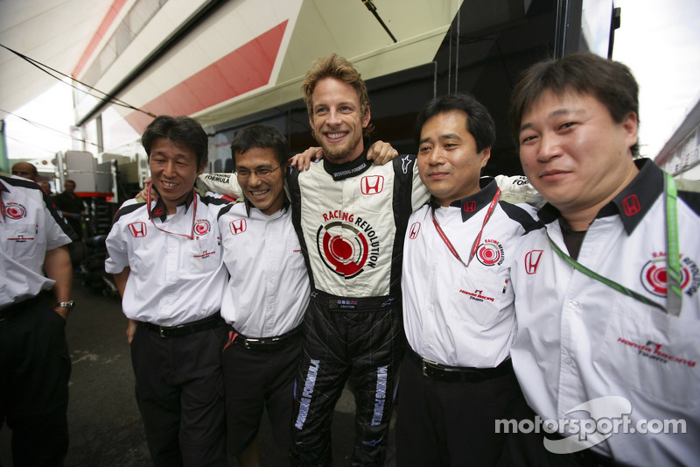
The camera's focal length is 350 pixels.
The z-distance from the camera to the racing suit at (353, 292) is 112 cm.
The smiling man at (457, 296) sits 92 cm from the camera.
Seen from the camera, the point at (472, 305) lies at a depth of 91 cm.
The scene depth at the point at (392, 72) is 154 cm.
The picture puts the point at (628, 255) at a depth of 67 cm.
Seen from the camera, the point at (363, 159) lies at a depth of 114 cm.
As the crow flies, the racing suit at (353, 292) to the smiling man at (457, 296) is 34 cm.
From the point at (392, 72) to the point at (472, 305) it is 109 cm.
